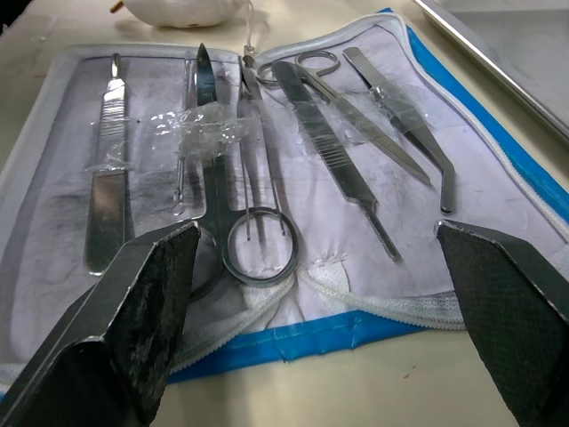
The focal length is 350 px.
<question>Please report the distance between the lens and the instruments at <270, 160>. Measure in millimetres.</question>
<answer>129 millimetres</answer>
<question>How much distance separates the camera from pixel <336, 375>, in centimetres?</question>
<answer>8.4 centimetres</answer>
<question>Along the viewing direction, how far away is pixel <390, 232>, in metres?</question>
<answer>0.109 metres</answer>
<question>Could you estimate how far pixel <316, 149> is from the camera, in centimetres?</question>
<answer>13.5 centimetres</answer>
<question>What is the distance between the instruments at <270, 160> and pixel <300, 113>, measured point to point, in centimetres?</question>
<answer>3.5 centimetres</answer>
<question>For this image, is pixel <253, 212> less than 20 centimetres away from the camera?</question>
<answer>yes</answer>
